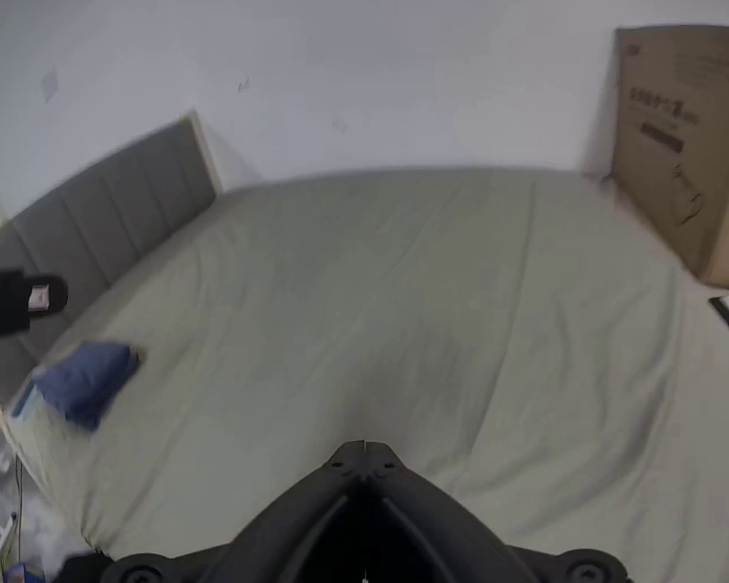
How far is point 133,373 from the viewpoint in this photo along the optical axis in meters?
0.468

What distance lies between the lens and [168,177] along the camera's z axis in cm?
99.8

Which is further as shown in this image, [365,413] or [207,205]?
[207,205]

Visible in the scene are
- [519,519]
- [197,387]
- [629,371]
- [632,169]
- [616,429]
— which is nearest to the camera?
[519,519]

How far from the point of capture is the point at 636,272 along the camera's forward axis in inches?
17.94

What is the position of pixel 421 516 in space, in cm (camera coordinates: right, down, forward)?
(1.3, 5.2, 6.2)

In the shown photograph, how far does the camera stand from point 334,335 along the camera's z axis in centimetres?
46.3

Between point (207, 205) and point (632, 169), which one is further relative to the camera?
point (207, 205)

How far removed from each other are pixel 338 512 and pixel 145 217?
116.0cm

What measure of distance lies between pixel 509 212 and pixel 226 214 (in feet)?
2.821

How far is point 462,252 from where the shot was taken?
577 millimetres

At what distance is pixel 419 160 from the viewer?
104.0 cm

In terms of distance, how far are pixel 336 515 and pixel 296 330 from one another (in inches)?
16.86

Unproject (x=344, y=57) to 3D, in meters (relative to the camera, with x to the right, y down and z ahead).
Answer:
(-0.062, -0.757, 0.874)

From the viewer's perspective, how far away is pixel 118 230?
81.7 centimetres

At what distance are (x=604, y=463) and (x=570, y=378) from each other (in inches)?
4.53

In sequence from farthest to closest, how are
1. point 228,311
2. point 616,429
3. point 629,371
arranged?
point 228,311
point 629,371
point 616,429

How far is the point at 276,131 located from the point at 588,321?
1150mm

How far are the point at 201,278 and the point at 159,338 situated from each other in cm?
19.2

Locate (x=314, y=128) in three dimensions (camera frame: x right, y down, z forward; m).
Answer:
(-0.176, -0.584, 1.057)

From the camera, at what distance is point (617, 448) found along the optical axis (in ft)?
0.817

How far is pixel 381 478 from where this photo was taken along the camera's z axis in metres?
0.079

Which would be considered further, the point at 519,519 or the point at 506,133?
the point at 506,133
